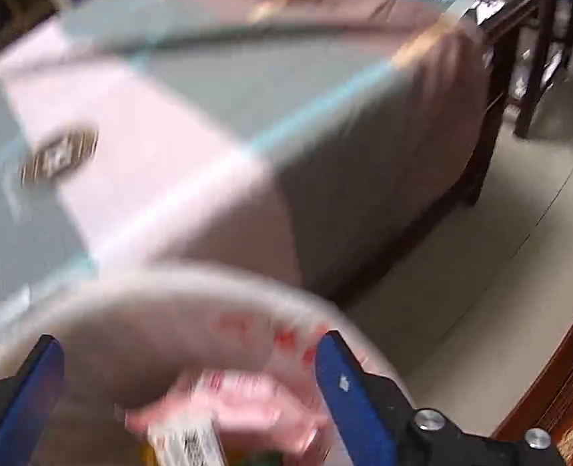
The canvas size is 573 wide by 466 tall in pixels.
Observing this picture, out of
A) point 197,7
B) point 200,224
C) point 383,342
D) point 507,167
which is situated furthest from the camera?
point 507,167

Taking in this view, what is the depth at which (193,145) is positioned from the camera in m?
0.30

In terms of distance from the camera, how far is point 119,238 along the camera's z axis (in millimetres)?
260

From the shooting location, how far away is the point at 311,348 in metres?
0.20

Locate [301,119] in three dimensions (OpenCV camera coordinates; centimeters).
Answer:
(1.3, -8.4, 30.2)

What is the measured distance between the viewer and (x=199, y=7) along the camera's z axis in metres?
0.45

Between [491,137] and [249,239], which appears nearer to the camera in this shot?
[249,239]

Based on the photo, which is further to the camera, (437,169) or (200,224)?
(437,169)

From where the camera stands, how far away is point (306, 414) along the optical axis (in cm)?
22.8

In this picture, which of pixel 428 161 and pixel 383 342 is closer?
pixel 428 161

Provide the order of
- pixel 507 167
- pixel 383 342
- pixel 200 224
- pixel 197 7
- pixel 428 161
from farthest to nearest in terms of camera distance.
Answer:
pixel 507 167 > pixel 383 342 > pixel 197 7 > pixel 428 161 > pixel 200 224

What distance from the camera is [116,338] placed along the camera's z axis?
9.68 inches

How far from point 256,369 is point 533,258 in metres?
0.68

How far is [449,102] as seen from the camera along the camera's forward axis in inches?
14.22

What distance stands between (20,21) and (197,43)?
216.2 cm

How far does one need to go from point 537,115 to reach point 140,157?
3.431 feet

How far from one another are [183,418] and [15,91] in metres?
0.46

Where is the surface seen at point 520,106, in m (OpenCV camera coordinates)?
(0.576, -0.289, 0.835)

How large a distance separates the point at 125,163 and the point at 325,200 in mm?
160

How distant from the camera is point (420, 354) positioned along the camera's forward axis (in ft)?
2.07

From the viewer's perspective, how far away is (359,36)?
0.35 meters

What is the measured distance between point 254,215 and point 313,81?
13.1cm

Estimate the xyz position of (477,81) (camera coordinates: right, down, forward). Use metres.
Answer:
(0.205, -0.151, 0.372)
